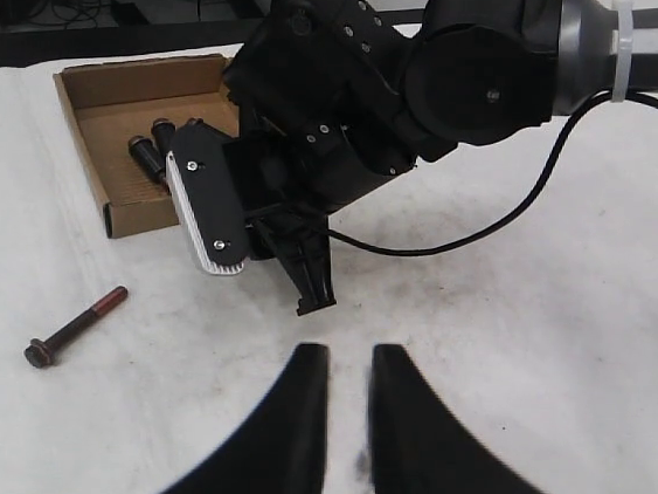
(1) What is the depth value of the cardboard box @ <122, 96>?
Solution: The camera is 52.1 cm from the cardboard box @ <122, 96>.
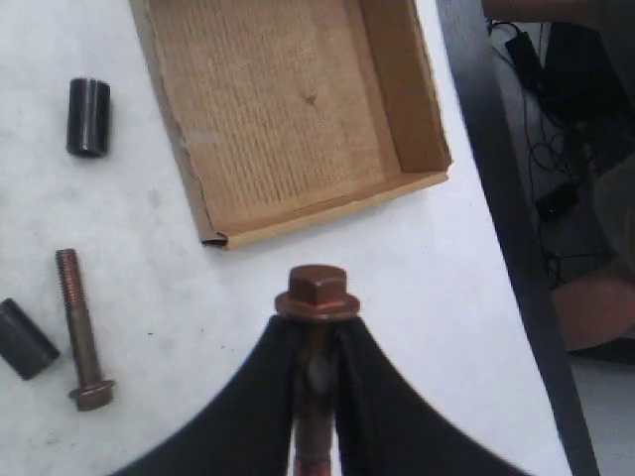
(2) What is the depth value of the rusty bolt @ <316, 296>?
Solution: The camera is 10.8 cm from the rusty bolt @ <316, 296>.
